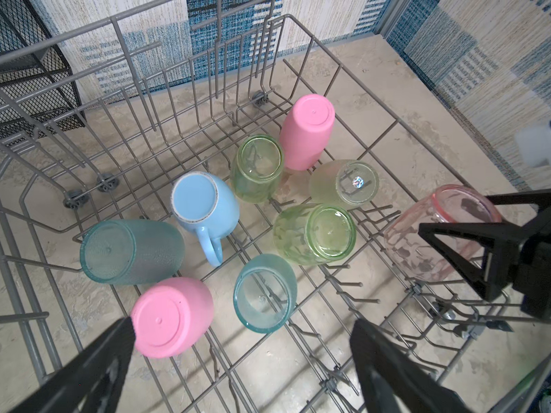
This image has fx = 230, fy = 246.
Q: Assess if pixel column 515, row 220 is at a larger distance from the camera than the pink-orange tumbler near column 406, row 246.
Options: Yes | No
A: Yes
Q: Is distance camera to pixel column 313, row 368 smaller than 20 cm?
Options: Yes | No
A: No
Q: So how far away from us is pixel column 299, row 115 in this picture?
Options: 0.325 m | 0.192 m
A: 0.325 m
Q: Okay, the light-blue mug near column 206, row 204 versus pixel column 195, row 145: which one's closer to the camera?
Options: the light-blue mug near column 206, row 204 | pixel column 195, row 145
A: the light-blue mug near column 206, row 204
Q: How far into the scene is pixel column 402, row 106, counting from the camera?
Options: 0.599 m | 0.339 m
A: 0.599 m
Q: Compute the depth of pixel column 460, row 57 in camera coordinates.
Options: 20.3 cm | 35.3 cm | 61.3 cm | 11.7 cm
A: 61.3 cm
